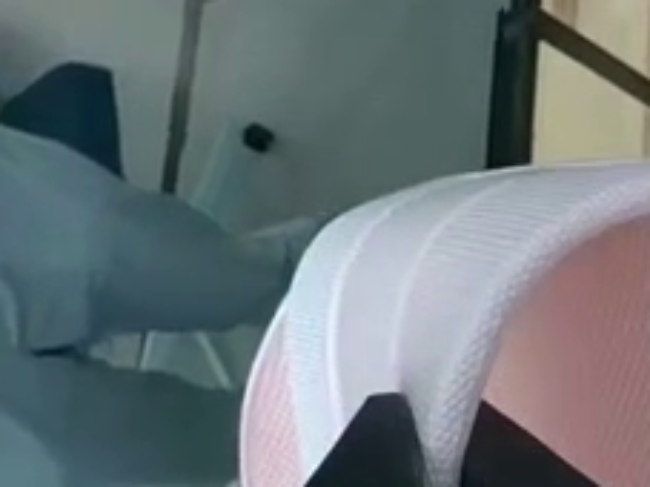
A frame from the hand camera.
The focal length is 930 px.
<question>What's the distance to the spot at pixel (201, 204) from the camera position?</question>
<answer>Estimated at 2.38 m.</answer>
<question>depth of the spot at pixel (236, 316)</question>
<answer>1.10 m.</answer>
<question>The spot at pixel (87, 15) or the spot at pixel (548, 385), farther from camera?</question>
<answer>That would be the spot at pixel (87, 15).</answer>
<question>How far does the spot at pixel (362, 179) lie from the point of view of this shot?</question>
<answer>About 1.95 m.</answer>
